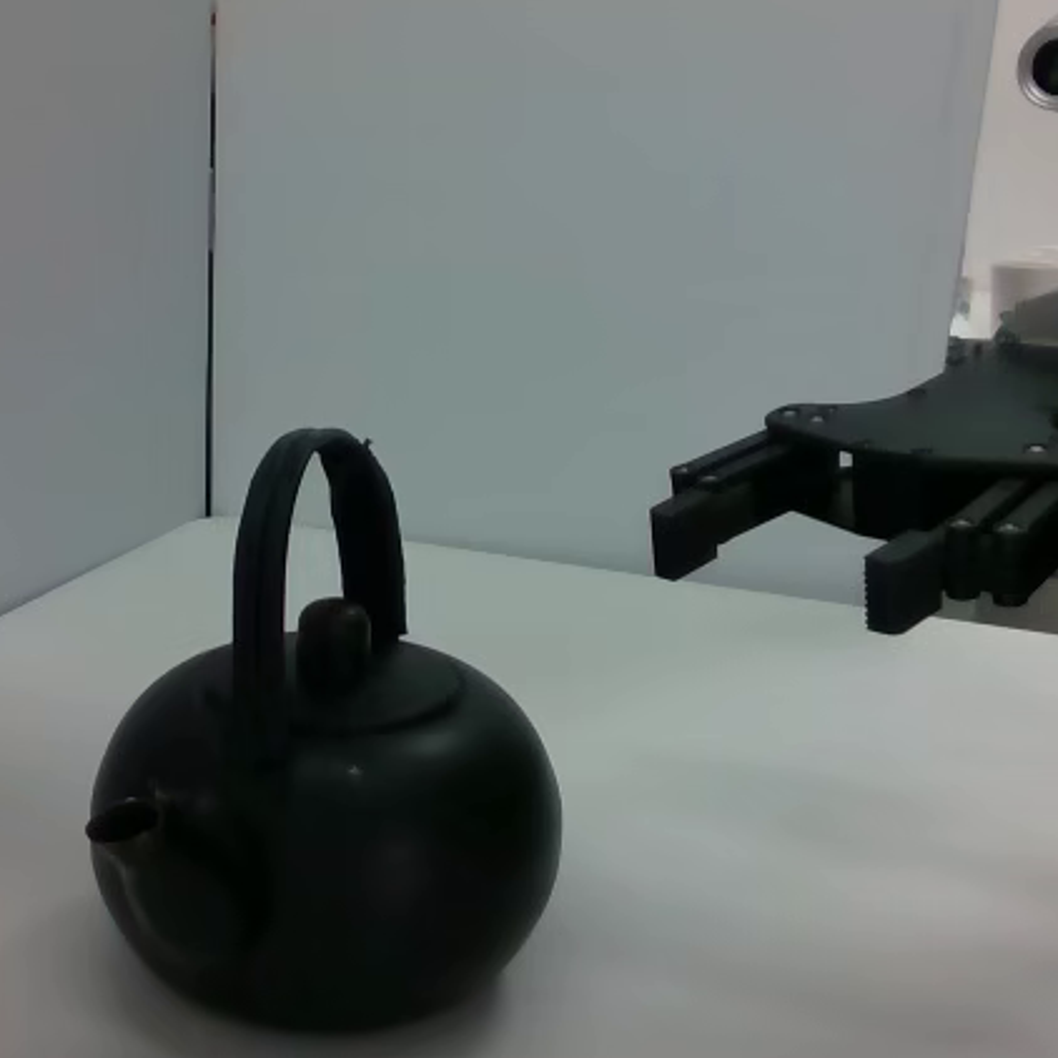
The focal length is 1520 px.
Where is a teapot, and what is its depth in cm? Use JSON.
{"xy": [324, 833], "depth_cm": 38.4}
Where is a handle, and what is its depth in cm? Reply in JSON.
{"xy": [362, 497], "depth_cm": 45.5}
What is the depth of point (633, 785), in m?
0.57
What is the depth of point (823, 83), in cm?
75.3
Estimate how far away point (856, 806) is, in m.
0.56
